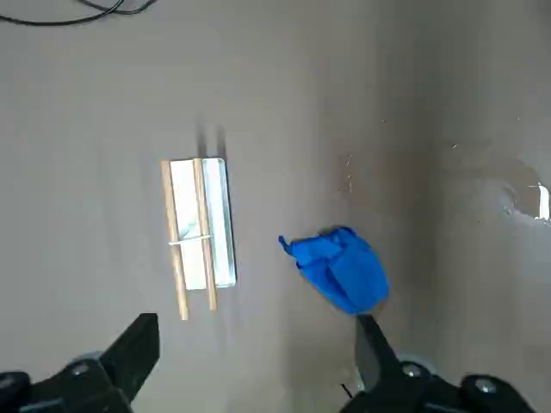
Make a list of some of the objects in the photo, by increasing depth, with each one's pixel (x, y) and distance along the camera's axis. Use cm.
- wooden stick: [176, 250]; 55.4 cm
- wooden stick: [197, 163]; 55.6 cm
- blue fabric bag: [338, 262]; 60.4 cm

